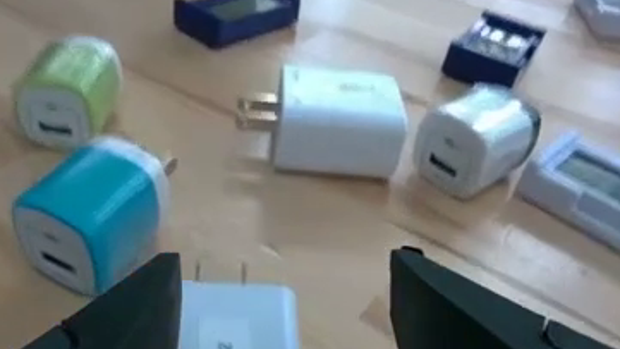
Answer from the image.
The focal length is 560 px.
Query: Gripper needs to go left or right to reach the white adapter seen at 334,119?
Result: right
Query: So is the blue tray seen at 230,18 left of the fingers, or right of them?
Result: left
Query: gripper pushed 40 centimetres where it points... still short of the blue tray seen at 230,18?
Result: nope
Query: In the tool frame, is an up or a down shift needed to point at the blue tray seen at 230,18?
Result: up
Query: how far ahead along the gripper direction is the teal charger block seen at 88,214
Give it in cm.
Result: 3.6 centimetres
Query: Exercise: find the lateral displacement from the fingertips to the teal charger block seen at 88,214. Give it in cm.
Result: left by 5.0 centimetres
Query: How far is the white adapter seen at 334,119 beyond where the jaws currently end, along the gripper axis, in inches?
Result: 3.6 inches
